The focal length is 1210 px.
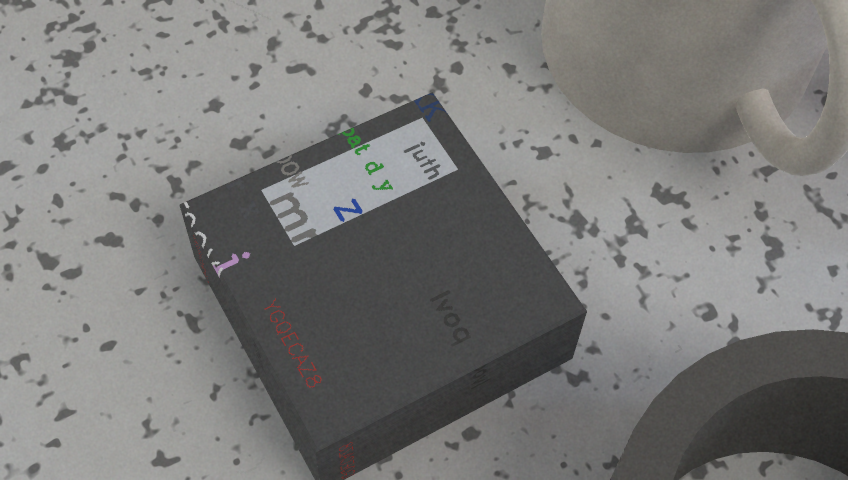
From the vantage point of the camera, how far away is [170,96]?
364mm

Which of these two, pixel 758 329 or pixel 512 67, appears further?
pixel 512 67

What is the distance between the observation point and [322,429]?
0.281 meters

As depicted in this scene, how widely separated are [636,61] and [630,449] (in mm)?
118

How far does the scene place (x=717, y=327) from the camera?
1.082ft

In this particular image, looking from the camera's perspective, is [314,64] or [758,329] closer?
[758,329]

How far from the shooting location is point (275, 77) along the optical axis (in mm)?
369

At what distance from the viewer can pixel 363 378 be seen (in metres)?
0.288

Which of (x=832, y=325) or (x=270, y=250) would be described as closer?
(x=270, y=250)

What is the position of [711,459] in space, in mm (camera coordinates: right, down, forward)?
(73, 56, 309)

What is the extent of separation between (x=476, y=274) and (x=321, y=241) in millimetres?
40

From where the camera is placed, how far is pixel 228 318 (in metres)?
0.324

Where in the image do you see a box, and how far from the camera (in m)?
(381,286), 0.300 m

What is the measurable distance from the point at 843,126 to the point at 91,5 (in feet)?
0.752

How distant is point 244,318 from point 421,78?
11.0cm

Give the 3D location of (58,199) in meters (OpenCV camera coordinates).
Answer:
(-0.104, -0.012, 0.345)

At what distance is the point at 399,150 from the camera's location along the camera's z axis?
0.321m

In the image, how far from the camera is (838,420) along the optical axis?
0.948 ft
